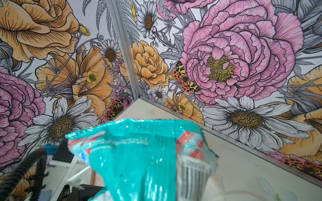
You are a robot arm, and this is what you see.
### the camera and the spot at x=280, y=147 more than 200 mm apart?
yes

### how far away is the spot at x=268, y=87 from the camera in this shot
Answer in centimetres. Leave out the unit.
35.4

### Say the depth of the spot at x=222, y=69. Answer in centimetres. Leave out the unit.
40.6

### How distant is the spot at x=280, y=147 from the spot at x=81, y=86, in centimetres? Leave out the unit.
87.2

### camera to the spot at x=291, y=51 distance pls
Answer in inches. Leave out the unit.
11.3

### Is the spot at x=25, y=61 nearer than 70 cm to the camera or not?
yes

